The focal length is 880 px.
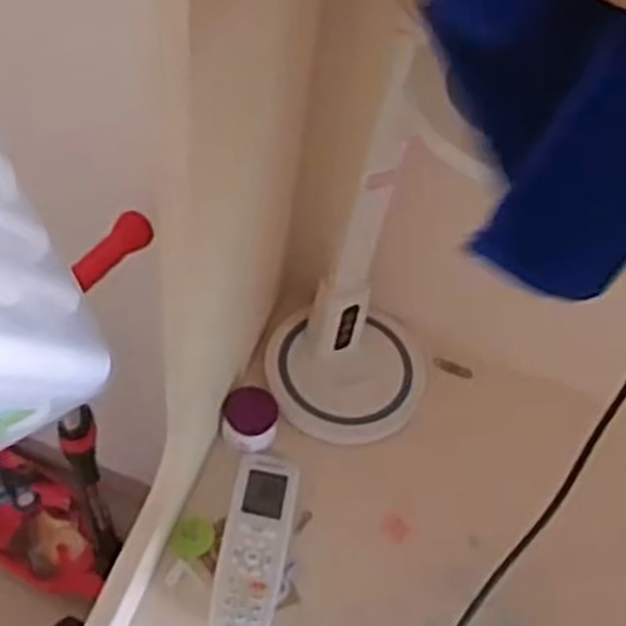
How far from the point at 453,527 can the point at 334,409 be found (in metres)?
0.144

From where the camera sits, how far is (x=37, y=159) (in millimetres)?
781

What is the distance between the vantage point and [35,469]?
138.7cm

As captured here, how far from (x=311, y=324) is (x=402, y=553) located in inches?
8.52

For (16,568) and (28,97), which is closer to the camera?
(28,97)

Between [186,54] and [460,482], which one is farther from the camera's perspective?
[460,482]

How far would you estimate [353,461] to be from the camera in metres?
0.788

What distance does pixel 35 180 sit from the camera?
0.779 metres

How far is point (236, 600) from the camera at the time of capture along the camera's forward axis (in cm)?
65.5

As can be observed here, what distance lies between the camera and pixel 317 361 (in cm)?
79.7

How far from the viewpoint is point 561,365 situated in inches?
32.00

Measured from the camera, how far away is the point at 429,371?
83.0cm

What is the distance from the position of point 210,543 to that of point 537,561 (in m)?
0.280

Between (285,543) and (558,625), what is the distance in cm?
24.8

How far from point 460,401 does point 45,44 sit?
1.619 ft

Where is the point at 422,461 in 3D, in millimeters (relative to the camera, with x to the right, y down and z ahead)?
(99, 136, 800)

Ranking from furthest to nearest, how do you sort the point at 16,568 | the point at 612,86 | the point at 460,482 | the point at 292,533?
the point at 16,568, the point at 460,482, the point at 292,533, the point at 612,86

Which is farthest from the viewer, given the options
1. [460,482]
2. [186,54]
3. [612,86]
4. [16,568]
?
[16,568]

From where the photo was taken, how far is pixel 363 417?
783mm

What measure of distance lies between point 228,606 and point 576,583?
0.299 metres

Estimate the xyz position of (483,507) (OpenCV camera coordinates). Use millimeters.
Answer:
(145, 167, 759)

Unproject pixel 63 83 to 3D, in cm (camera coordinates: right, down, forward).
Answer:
(-22.3, -20.4, 77.3)
